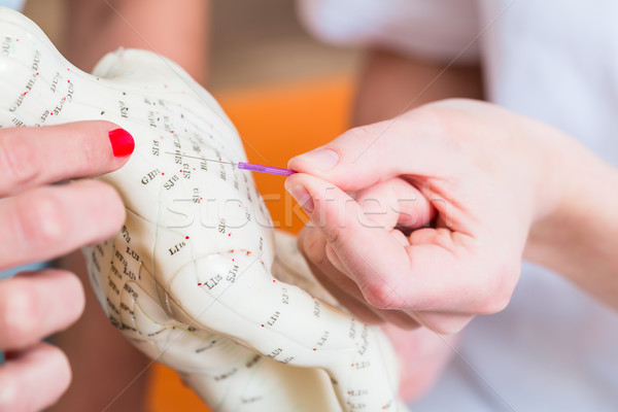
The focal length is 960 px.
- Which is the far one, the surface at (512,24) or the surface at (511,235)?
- the surface at (512,24)
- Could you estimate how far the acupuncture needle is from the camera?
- 311 millimeters
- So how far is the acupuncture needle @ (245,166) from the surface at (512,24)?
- 180 millimeters
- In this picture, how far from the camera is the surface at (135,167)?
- 287 millimeters
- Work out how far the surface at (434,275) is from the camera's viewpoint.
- 300 millimeters
